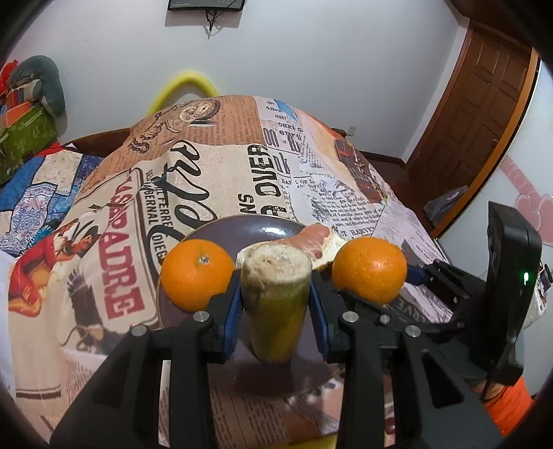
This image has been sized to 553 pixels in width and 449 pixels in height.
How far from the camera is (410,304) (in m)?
0.212

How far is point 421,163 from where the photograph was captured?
5.660ft

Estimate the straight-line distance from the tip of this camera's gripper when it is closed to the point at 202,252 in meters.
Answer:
0.066

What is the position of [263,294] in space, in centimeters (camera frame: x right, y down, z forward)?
(-0.6, 3.3, 9.5)

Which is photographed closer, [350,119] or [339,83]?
[339,83]

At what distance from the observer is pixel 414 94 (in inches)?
53.95

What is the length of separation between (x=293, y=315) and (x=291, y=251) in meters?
0.034

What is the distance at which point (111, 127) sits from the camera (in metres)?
0.948

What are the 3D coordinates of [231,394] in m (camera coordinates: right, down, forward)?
(-0.036, 0.135, 0.124)

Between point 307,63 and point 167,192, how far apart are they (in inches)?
51.36

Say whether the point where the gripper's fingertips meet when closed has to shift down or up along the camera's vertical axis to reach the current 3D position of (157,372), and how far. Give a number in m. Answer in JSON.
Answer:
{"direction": "down", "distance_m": 0.021}

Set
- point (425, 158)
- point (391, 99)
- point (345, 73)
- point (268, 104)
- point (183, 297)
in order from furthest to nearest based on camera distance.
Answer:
point (425, 158) → point (391, 99) → point (345, 73) → point (268, 104) → point (183, 297)

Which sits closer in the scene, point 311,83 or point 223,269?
point 223,269

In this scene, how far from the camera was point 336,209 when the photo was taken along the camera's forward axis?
323 mm

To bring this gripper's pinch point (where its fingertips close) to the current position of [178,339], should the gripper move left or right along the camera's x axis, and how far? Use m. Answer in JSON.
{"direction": "left", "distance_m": 0.035}

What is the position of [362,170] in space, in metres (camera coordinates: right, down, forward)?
(0.213, -0.132, 0.492)

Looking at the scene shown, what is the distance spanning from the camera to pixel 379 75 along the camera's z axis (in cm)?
119.6

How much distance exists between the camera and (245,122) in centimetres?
40.2

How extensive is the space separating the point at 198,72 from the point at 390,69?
1384 millimetres

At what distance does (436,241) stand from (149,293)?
1.519 metres

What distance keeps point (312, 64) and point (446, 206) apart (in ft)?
4.624

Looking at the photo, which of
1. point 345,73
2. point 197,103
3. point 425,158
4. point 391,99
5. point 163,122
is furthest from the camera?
point 425,158

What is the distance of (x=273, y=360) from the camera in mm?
132

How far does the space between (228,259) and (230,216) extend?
8.2 centimetres

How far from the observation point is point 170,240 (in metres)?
0.216

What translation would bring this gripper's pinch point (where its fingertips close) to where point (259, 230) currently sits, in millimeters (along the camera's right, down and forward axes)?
(-20, -26, 107)

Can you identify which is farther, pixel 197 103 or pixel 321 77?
pixel 321 77
